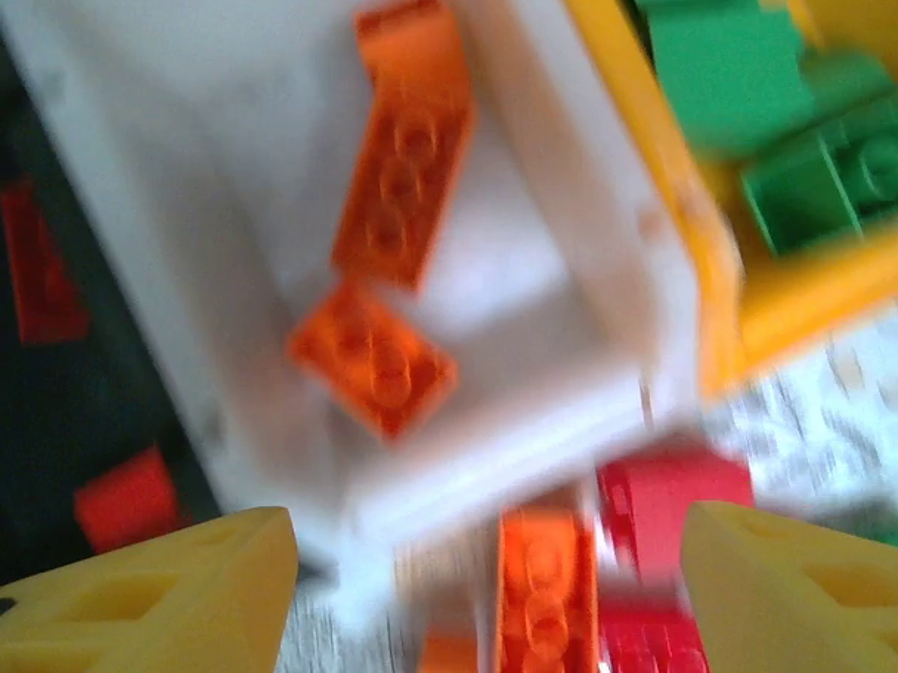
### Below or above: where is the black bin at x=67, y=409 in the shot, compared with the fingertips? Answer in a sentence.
The black bin at x=67, y=409 appears above the fingertips in the shot.

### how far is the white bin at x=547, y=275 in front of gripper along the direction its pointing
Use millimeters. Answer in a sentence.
For the fingertips to be even with the white bin at x=547, y=275, the arm must advance 125 mm.

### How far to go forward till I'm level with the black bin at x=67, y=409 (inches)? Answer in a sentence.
The forward distance from the fingertips along the approach axis to the black bin at x=67, y=409 is 4.0 in.

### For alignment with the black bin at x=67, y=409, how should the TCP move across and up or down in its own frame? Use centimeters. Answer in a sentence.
The sideways and vertical offset from the gripper's axis to the black bin at x=67, y=409 is 15.1 cm left and 4.7 cm down.

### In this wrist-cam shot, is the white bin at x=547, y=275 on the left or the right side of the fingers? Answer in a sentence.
Compared with the jaws, the white bin at x=547, y=275 is off to the right.

